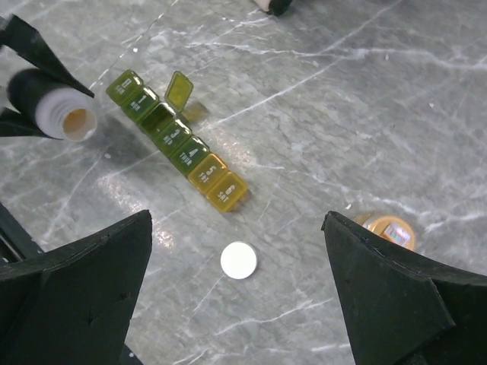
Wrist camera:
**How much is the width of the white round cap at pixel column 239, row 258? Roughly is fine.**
Approx. 0.04 metres

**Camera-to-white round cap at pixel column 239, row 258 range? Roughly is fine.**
Approx. 0.32 metres

